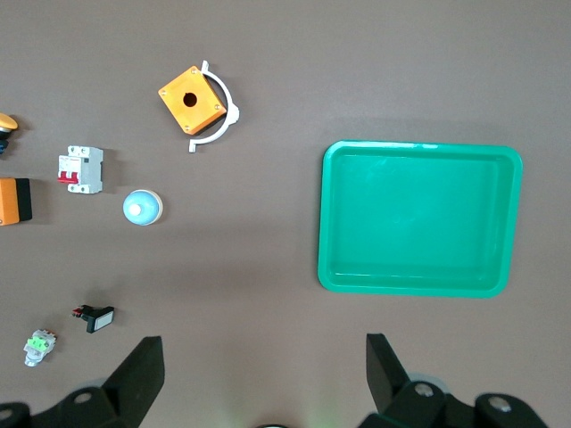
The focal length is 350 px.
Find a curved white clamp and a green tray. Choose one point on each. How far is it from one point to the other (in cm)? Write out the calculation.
Curved white clamp: pixel (233, 113), depth ≈ 58.1 cm
Green tray: pixel (419, 216), depth ≈ 61.1 cm
Gap in the image plane ≈ 36.9 cm
Depth gap = 61.1 − 58.1 = 3.0 cm
Distance = √(gap in the image plane² + depth gap²) = √(36.9² + 3.0²) = 37.0 cm
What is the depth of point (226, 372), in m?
0.669
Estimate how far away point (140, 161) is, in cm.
61.2
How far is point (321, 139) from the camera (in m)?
0.598
